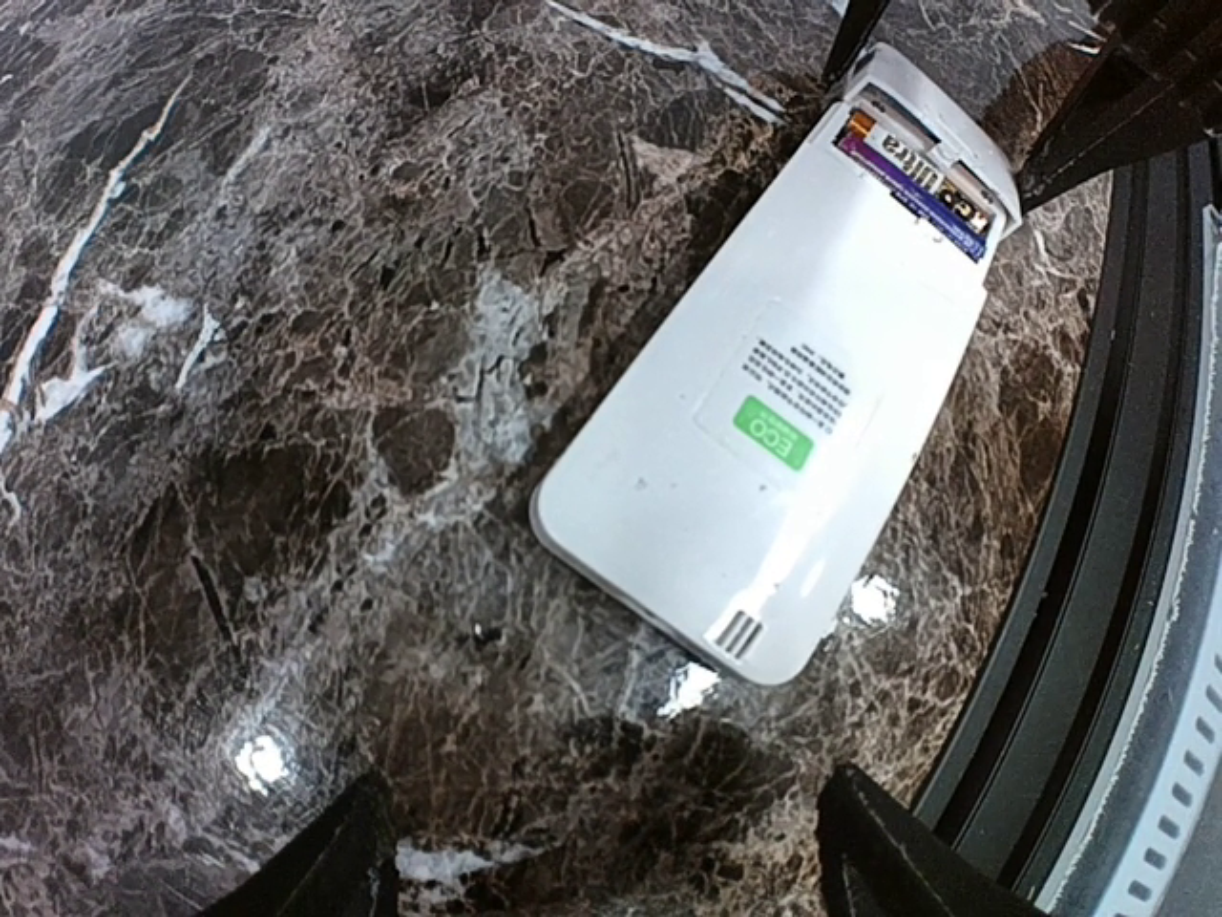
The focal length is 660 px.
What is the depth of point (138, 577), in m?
0.105
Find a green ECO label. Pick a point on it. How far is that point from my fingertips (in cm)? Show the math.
Where the fingertips would meet: at (610, 808), depth ≈ 9.2 cm
Green ECO label: at (757, 419), depth ≈ 11.0 cm
Ahead = object depth - fingertip depth = 11.0 - 9.2 = 1.8 cm
Right of the fingertips ≈ 2.5 cm
Down from the fingertips ≈ -6.1 cm
Distance = sqrt(ahead^2 + right^2 + down^2) = sqrt(1.8^2 + 2.5^2 + (-6.1)^2) = 6.8 cm
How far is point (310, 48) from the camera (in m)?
0.133
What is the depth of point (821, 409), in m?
0.113
